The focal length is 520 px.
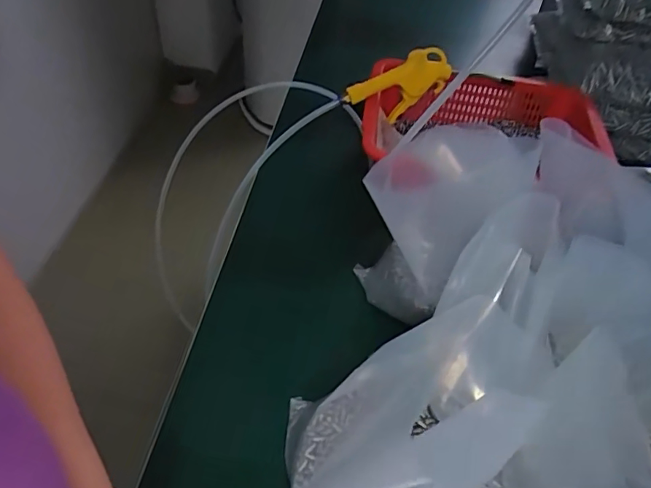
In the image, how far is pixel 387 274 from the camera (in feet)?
1.722

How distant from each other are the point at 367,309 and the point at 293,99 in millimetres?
375

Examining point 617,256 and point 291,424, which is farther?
point 291,424

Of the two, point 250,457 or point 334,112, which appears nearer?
point 334,112

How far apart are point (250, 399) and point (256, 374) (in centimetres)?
4.5

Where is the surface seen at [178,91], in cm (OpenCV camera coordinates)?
(-65.0, -67.7, 232.5)

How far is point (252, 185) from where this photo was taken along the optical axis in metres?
0.723

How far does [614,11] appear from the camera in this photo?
717mm

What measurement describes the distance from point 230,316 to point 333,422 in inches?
18.17

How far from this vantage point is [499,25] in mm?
875

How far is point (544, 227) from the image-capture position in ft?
1.412

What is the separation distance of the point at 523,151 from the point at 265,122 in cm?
163.8

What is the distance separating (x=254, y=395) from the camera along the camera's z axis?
85.3 cm

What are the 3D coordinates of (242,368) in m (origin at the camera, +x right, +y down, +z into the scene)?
(-0.135, 0.203, 0.852)

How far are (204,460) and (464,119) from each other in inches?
26.94

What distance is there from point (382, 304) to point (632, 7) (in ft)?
1.835

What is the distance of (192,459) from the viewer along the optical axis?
2.819 feet

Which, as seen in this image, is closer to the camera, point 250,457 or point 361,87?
point 361,87

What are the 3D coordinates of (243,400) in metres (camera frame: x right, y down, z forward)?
(-0.134, 0.257, 0.858)

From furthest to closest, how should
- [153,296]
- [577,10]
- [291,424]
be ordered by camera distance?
[153,296], [577,10], [291,424]

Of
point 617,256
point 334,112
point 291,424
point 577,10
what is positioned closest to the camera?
point 617,256

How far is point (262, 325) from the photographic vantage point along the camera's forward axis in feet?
2.722

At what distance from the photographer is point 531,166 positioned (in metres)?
0.441
